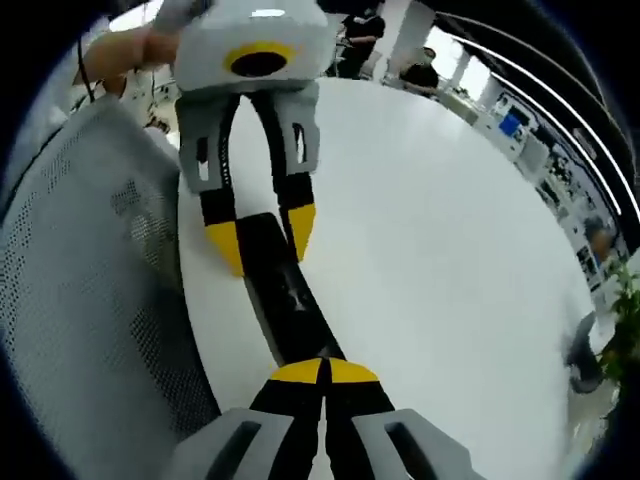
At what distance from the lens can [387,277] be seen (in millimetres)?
179

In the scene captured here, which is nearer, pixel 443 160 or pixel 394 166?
pixel 394 166

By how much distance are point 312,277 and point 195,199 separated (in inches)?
5.94

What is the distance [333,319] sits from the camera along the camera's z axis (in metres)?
0.153

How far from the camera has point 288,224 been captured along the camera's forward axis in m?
0.146

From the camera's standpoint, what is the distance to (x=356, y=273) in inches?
6.94

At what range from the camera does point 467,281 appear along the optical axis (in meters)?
0.191

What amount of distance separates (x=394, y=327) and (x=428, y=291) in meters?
0.053

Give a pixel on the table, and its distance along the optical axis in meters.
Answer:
(450,260), 0.202 meters

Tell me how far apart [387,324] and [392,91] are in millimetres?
902

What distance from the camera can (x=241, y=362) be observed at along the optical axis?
0.413ft

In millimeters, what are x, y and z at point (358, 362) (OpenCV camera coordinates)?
(27, 79, 137)

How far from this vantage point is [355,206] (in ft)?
0.713

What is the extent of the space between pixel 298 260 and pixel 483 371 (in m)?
0.211

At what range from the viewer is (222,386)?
0.114 meters

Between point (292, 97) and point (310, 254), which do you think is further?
point (310, 254)

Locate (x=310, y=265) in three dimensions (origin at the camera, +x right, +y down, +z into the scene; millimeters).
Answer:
(-9, 9, 174)

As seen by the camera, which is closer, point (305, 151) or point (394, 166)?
point (305, 151)

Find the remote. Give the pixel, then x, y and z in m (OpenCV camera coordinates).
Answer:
(285,300), at (-0.024, 0.031, 0.138)
